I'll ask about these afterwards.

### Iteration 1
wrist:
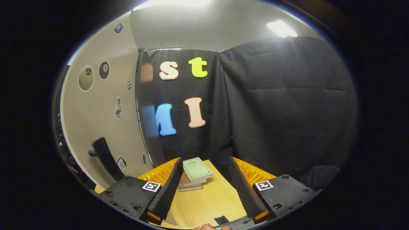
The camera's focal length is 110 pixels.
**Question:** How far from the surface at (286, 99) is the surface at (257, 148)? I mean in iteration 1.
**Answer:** 50.6cm


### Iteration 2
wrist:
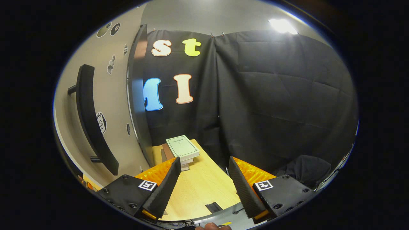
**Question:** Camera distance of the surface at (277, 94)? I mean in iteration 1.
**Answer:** 58.9cm

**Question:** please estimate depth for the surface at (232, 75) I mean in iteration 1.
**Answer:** 88.1cm

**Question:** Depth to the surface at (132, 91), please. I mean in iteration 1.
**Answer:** 28.1cm

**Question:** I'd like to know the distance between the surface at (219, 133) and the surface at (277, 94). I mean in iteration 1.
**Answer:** 66.7cm

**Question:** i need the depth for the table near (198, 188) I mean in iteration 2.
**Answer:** 45.3cm

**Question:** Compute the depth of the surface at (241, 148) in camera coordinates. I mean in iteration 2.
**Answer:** 85.6cm

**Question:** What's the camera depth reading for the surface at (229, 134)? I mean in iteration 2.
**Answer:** 92.7cm

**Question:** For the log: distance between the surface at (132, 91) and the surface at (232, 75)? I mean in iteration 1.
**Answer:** 87.9cm

